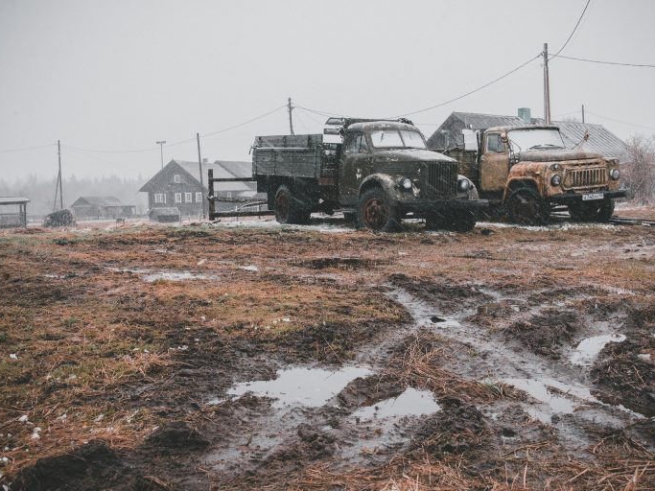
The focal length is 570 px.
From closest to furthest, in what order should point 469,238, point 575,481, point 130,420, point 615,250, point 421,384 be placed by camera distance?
point 575,481, point 130,420, point 421,384, point 615,250, point 469,238

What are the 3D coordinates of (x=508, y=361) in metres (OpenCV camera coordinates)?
(1.21, 0.77, 3.77)

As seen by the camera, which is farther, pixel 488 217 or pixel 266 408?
pixel 488 217

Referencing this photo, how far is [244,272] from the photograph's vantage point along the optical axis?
695 cm

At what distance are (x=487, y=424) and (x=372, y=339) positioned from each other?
154 cm

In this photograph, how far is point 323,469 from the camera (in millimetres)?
2386

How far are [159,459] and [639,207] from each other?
2509 centimetres

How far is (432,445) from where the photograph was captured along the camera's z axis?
2.57 meters

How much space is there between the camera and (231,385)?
11.1 feet

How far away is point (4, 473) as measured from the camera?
7.71 ft

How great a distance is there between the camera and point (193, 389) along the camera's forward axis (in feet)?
10.7

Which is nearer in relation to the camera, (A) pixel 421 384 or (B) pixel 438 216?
(A) pixel 421 384

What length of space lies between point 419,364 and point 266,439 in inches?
51.3

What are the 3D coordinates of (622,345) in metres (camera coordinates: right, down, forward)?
(2.06, 0.70, 3.92)

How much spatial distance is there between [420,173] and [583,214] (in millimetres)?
4999

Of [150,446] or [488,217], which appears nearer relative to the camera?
[150,446]

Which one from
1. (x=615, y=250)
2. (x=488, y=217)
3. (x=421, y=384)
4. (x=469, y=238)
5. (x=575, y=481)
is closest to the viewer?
(x=575, y=481)

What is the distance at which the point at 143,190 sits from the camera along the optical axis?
67.4 m

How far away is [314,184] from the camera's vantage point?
13.4 m

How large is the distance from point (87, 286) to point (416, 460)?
186 inches

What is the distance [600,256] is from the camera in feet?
26.3

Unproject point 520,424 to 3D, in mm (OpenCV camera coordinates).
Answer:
(946, 878, 2776)

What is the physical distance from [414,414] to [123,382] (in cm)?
170
